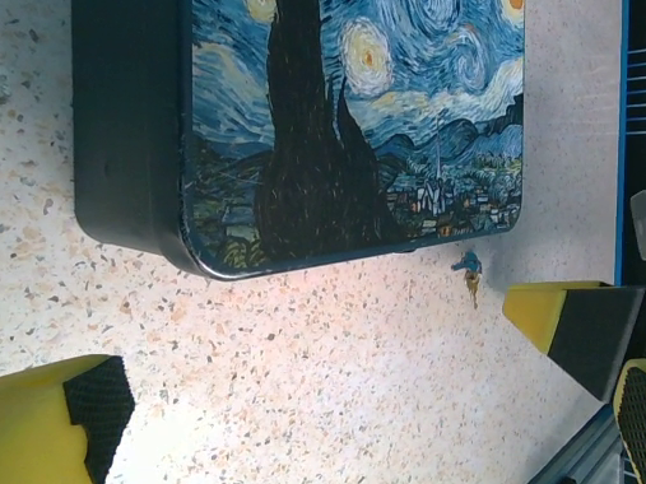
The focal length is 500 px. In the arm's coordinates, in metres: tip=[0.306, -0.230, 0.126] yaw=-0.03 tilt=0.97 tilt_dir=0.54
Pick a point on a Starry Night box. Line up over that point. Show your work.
Starry Night box: at (298, 64)
Spot straight below the gripper: (108, 300)
Gap right in the image: about 0.017 m
Gap up in the image: about 0.071 m
Image right, in the arm's axes = (cos(yaw), sin(yaw)) = (cos(-0.03), sin(-0.03)) = (1.000, -0.030)
Image up, in the arm's axes = (-sin(yaw), cos(yaw)) = (0.030, 1.000)
Move = gap right * image right + gap up * image up = 0.017 * (1.000, -0.030) + 0.071 * (0.030, 1.000) = (0.019, 0.070) m
Goal = tip + move = (0.306, -0.230) + (0.019, 0.070) = (0.325, -0.160) m
Distance to move = sqrt(0.019^2 + 0.070^2) = 0.073 m
Lined up before moving (within 0.02 m)? 0.073 >= 0.02, so no
